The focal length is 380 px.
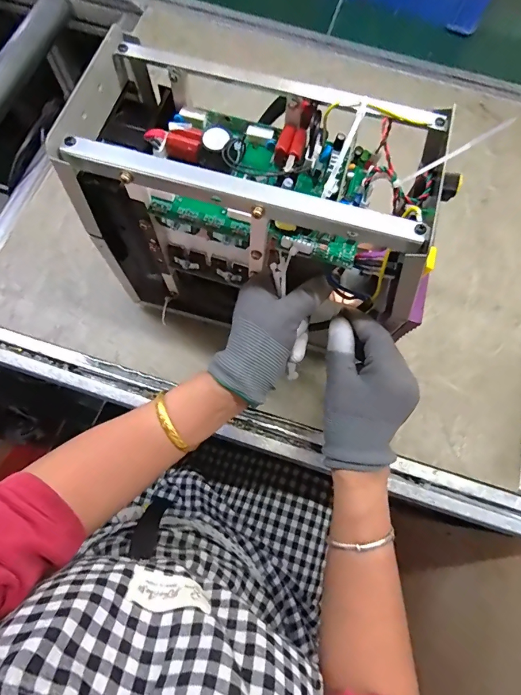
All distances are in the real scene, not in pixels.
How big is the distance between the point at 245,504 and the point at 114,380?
27.3 centimetres

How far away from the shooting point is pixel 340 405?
333 mm

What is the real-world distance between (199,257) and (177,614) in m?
0.298

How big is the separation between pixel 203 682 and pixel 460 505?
1.069 feet

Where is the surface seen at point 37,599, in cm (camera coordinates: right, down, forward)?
(-14.8, 16.7, 24.9)

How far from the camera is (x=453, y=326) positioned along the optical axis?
1.596 feet

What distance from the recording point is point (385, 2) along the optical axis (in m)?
0.645

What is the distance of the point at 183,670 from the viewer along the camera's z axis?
23.4 cm

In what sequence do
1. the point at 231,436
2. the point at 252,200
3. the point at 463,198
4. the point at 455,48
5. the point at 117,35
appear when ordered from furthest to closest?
the point at 455,48, the point at 463,198, the point at 231,436, the point at 117,35, the point at 252,200

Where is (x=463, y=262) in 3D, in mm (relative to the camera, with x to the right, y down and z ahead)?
(279, -116, 516)

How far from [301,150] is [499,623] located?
1.916ft

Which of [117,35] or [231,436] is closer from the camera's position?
[117,35]

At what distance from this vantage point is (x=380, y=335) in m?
0.323

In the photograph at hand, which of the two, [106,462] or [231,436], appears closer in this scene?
[106,462]

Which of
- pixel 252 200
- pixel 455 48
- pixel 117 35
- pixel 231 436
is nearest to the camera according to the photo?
pixel 252 200

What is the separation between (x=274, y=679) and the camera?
0.826 feet

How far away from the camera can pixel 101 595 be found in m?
0.259

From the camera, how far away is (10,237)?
50.1 cm

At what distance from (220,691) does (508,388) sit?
440mm

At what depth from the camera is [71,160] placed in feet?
0.888

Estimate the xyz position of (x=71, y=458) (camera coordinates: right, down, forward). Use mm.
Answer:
(-164, 96, 325)

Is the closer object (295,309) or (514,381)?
(295,309)

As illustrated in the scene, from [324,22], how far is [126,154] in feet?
2.174
